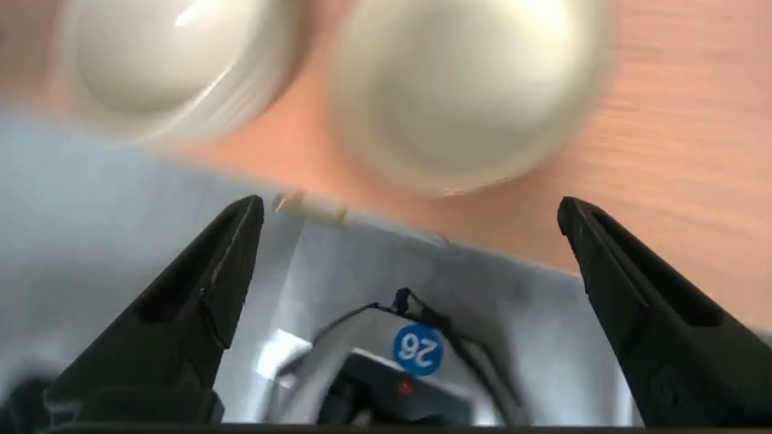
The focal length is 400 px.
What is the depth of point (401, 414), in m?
0.770
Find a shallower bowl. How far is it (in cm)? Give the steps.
Location: (465, 83)
Edge pixels: (331, 97), (598, 97)
Size in the image = 598 - 331 = 267 px
Real size ≈ 13.3 cm
Distance = focal length · real size / size in the image = 400 · 13.3 / 267 = 19.9 cm
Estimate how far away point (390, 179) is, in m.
0.208
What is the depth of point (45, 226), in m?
0.530
